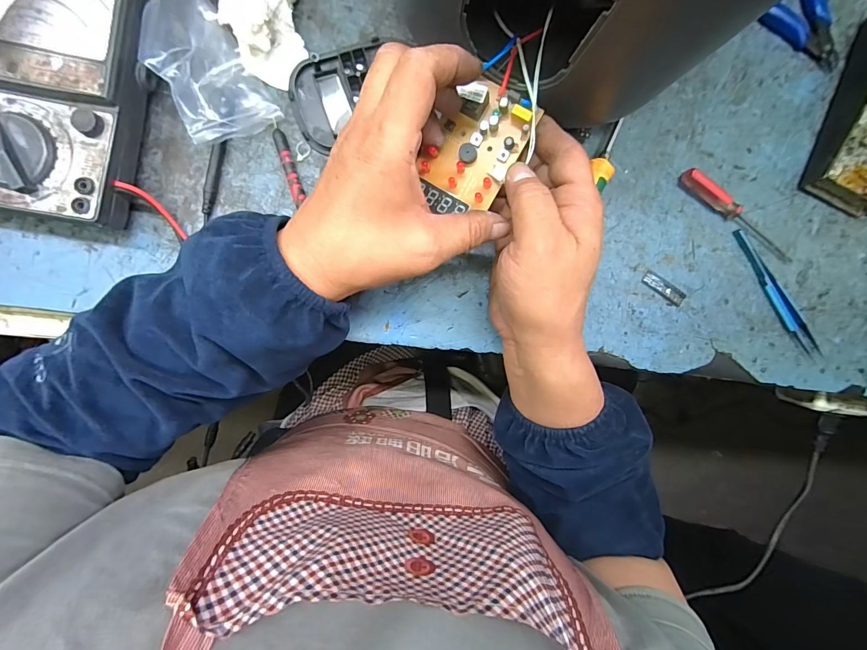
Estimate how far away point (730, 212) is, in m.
0.330
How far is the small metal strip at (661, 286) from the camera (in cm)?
33.7
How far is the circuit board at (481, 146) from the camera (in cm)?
26.9
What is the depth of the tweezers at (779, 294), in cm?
34.4
